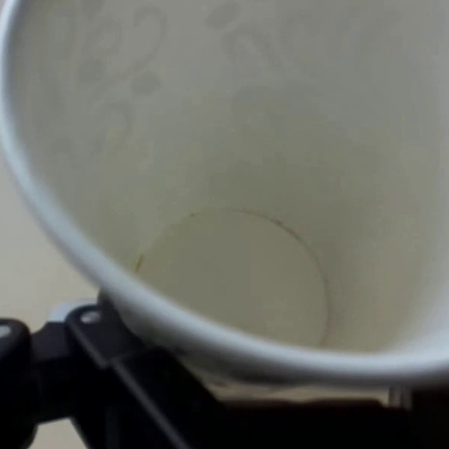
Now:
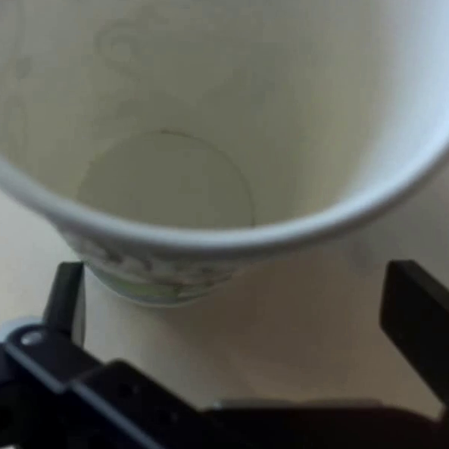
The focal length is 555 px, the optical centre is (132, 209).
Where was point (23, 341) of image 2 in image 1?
on the gripper
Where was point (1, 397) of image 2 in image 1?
on the gripper
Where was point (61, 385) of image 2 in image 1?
on the gripper
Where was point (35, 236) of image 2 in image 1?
hidden
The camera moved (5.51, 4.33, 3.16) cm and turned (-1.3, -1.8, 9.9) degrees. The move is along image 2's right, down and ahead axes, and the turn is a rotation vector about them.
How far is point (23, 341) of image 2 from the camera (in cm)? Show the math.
Match in image 1: it moves with the camera, so can't triangulate
Estimated depth: about 11.2 cm
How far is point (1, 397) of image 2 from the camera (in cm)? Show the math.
Match in image 1: it moves with the camera, so can't triangulate
Estimated depth: about 10.6 cm
